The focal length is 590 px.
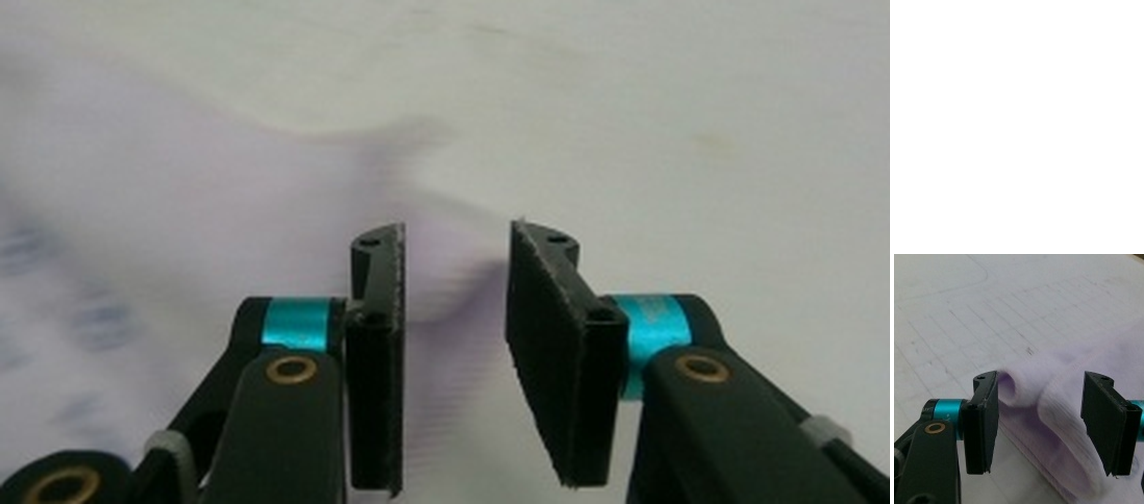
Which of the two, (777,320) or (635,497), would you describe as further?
(777,320)

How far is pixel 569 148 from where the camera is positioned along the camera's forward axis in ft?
0.62

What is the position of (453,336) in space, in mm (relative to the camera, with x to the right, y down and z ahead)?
(2, 22, 155)

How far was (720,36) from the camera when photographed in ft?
0.69

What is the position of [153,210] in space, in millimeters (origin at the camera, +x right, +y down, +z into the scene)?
(-99, -14, 193)

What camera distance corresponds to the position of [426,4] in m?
0.24

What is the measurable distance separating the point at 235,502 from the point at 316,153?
163mm

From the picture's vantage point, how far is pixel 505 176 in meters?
0.19

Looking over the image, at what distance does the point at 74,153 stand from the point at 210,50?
7.1 centimetres

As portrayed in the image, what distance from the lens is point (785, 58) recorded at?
0.664 feet

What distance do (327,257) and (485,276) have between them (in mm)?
47

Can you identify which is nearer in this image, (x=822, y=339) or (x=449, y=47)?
(x=822, y=339)

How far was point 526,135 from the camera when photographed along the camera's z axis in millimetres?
195

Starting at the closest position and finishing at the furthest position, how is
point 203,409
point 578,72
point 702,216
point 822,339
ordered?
point 203,409
point 822,339
point 702,216
point 578,72

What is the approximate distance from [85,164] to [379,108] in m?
0.11

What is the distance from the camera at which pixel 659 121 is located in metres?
0.19

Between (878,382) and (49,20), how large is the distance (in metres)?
0.35

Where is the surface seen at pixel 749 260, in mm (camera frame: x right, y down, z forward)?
(79, 2, 160)

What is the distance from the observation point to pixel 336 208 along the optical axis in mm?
185

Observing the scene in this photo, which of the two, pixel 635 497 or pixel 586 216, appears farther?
pixel 586 216

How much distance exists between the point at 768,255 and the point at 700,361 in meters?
0.10

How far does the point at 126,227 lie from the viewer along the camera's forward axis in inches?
7.44

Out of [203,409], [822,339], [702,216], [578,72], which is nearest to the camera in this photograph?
[203,409]
